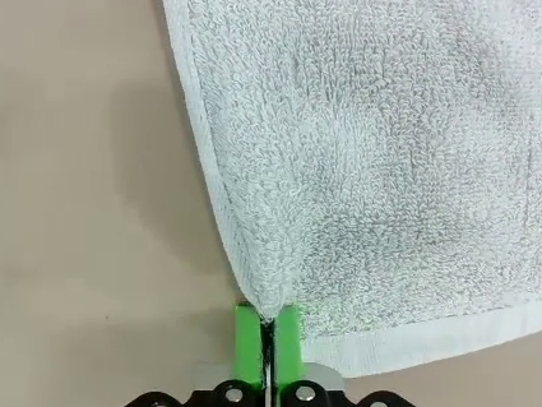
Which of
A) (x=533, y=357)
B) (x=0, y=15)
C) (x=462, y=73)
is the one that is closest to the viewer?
(x=0, y=15)

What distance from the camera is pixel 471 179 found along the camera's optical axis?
14.4 centimetres

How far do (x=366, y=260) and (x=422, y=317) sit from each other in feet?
0.120

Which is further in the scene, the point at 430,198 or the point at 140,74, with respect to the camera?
the point at 430,198

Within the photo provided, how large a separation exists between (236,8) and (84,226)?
0.260 feet

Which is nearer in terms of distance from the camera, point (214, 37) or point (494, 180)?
point (214, 37)

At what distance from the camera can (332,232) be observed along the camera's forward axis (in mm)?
146

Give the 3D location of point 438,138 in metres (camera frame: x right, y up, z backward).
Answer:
(0.052, 0.020, -0.137)

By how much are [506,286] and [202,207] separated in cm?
12.0

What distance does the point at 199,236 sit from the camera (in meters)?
0.142

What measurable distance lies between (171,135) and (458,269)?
0.359 feet

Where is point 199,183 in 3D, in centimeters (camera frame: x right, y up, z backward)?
(-2.1, 0.6, -13.5)

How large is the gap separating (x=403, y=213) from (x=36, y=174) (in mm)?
116

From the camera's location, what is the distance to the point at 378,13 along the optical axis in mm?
120

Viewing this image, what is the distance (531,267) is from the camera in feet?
0.531

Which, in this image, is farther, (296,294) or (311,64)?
(296,294)

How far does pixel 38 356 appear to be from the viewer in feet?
0.506

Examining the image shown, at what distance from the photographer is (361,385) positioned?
0.171 m

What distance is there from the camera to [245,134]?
0.131m

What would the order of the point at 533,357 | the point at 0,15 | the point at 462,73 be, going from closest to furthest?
the point at 0,15, the point at 462,73, the point at 533,357

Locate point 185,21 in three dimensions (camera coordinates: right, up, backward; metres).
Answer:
(-0.022, 0.049, -0.116)

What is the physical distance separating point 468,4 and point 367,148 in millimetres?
55

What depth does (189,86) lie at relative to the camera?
4.85 inches
